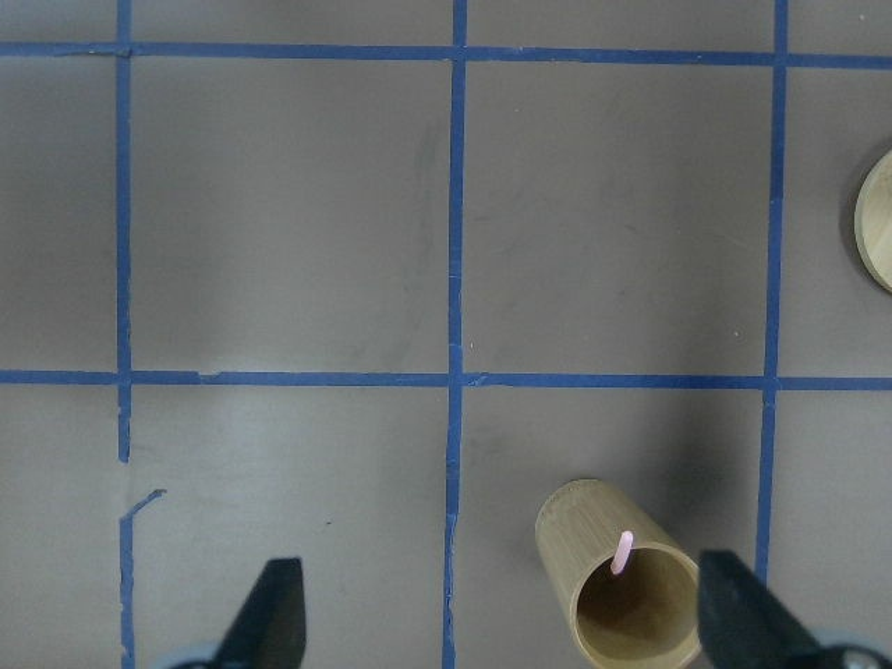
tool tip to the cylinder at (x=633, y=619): 32.1 centimetres.
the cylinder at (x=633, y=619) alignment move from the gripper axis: Right by 11.0 centimetres and down by 16.1 centimetres.
